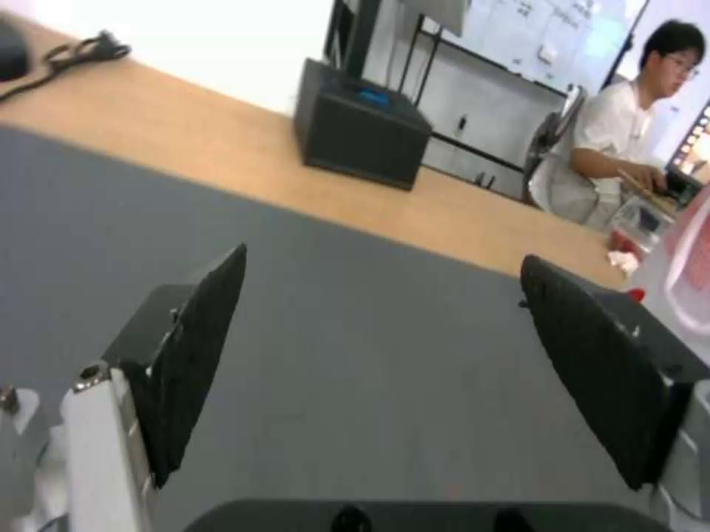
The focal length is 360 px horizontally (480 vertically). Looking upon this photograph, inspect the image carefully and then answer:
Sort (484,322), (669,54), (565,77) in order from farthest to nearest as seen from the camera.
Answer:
(565,77) → (669,54) → (484,322)

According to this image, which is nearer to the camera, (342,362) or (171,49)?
(342,362)

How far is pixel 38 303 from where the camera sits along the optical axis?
26.6 cm

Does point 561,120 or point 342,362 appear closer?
point 342,362

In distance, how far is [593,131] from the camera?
6.266ft

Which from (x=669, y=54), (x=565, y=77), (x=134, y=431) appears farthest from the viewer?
(x=565, y=77)

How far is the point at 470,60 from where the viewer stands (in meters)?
2.950

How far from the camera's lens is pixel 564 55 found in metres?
2.831

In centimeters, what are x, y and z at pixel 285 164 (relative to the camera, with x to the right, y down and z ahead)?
(-10.5, -11.9, 55.2)

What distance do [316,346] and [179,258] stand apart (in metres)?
0.147

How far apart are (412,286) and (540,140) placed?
219.3cm

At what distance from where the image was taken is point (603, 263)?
766 mm

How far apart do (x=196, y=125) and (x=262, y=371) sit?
36.8cm

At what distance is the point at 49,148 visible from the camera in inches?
15.06

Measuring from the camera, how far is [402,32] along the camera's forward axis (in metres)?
2.729

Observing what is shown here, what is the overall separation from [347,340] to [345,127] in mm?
295

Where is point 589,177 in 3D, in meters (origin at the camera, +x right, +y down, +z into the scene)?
(1.241, -0.355, 1.871)

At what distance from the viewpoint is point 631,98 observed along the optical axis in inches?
76.00

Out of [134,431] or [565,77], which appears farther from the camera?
[565,77]

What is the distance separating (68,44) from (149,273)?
1.474 feet

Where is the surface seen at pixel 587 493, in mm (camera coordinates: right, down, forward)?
(216, 157, 327)

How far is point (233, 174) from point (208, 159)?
0.039 metres

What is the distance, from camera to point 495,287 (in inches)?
20.36
